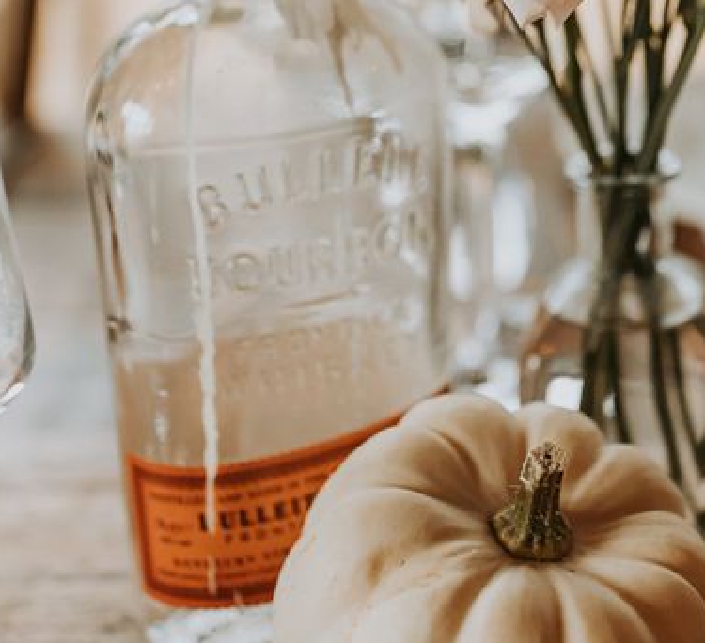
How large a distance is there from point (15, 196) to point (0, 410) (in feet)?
2.57

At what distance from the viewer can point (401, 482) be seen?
66 cm

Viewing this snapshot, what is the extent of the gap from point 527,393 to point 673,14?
0.59 feet

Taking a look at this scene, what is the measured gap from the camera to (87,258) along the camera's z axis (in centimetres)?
127

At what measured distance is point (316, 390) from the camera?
0.79m

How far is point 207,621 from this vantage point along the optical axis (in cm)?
81

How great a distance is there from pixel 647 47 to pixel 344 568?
0.78 ft

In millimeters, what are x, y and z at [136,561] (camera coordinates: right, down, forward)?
(-93, 103, 807)

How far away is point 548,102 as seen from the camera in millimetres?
1272

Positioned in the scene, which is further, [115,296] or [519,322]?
[519,322]

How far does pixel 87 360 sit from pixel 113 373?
0.33m

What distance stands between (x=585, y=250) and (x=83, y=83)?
137cm

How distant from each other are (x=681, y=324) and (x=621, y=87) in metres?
0.11

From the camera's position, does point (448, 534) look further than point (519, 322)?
No

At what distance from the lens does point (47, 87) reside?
220cm

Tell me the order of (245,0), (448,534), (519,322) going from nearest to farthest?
(448,534)
(245,0)
(519,322)

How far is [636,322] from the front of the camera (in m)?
0.78

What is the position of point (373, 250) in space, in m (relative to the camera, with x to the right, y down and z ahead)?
(0.01, -0.03, 0.80)

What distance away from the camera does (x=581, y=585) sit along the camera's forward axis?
2.04 ft

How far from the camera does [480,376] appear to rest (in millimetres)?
1042

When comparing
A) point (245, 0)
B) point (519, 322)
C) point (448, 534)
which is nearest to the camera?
point (448, 534)

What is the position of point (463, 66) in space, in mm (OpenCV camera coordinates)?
(69, -158, 1134)

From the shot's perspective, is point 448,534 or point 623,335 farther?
point 623,335
